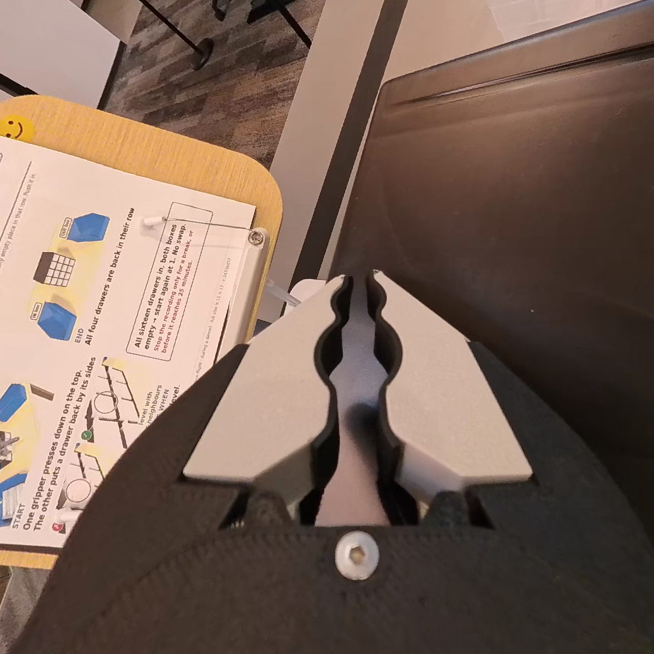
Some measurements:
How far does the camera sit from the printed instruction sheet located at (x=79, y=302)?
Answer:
28.5 cm
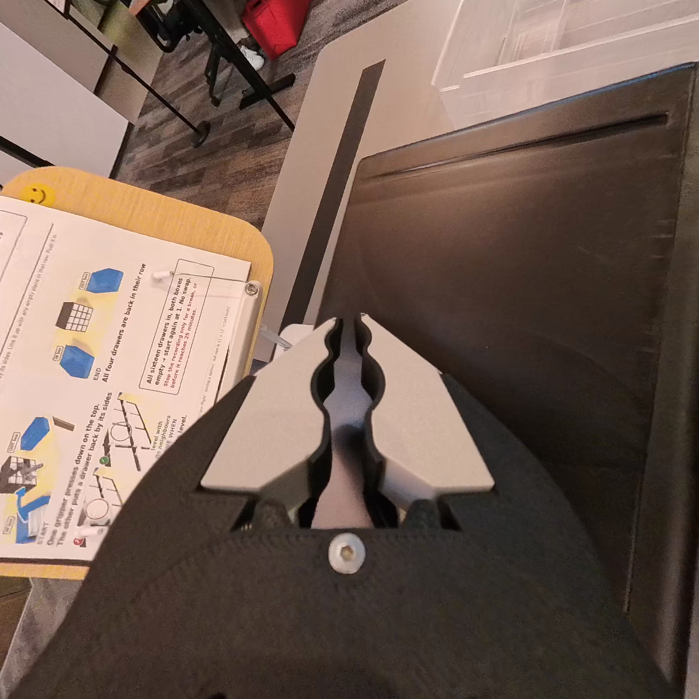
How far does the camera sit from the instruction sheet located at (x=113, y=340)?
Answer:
26.1 cm
